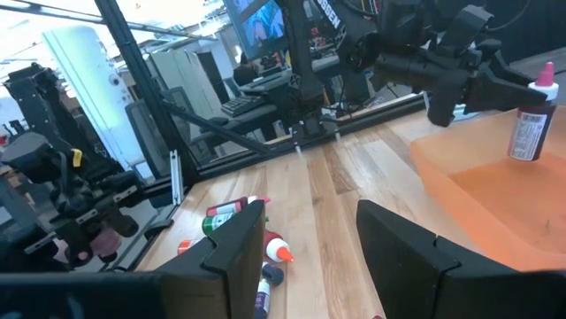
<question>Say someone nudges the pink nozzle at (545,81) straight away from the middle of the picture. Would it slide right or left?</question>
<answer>Right.</answer>
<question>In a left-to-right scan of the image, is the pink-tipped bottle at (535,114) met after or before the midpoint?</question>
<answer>After.</answer>
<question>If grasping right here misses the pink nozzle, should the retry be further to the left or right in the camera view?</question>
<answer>Right.</answer>
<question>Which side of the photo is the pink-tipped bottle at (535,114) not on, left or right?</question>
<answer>Left.</answer>
